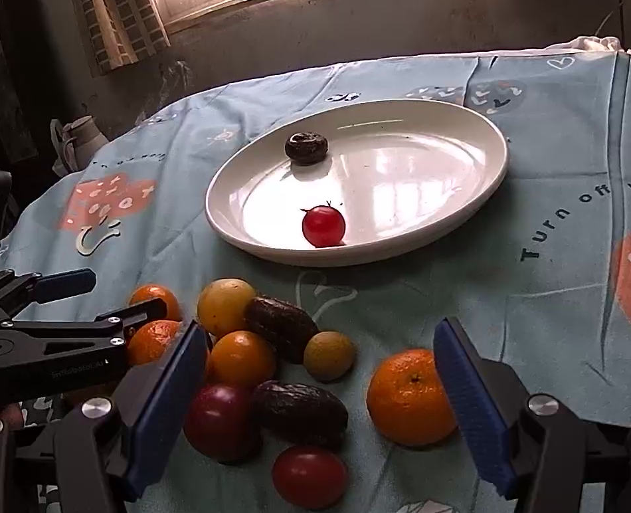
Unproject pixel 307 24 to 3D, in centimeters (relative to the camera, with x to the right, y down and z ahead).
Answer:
(-2.7, -66.9, 104.5)

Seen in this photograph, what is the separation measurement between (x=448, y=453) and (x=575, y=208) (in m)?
0.18

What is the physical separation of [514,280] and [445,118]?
0.21 meters

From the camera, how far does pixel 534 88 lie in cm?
37.4

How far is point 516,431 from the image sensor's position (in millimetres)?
70

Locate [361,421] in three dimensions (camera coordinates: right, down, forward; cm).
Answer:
(2.2, 7.9, 18.3)

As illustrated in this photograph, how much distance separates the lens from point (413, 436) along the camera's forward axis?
0.16m

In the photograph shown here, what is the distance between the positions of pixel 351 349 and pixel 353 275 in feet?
0.22

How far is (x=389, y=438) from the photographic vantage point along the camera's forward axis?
0.561 ft

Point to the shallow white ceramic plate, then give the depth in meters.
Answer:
(461, 133), 0.346 meters

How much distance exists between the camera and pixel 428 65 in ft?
1.81

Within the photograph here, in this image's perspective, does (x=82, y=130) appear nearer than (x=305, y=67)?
Yes

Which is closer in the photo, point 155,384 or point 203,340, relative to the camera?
point 155,384

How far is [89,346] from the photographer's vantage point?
16.9 cm

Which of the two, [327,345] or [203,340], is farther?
[327,345]

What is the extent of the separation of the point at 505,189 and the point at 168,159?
0.38 metres

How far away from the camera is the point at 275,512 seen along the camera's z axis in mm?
156

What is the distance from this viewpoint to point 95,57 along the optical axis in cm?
111.3
